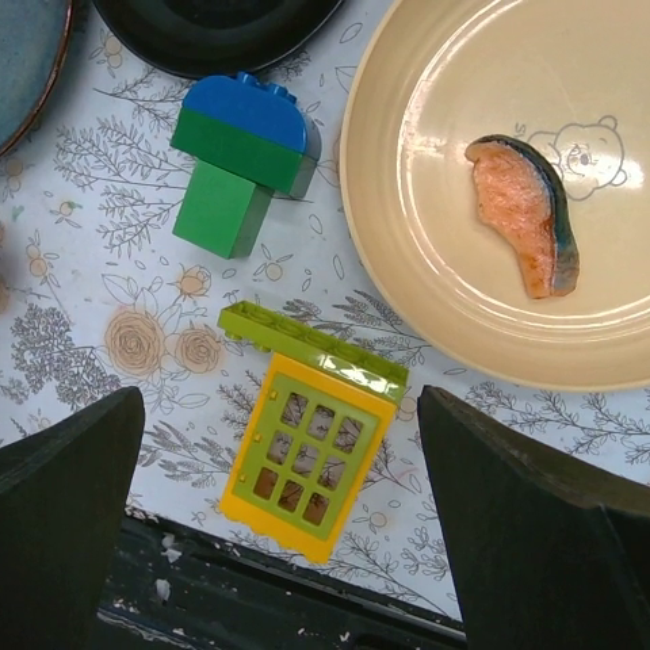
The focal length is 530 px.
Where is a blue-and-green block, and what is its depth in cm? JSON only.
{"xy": [225, 206], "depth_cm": 25.0}
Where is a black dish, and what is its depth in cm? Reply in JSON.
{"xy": [195, 39], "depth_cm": 25.8}
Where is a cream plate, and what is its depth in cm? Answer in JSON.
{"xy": [607, 84], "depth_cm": 22.4}
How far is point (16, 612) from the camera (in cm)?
8.0
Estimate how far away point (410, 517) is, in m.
0.289
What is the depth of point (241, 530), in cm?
32.0
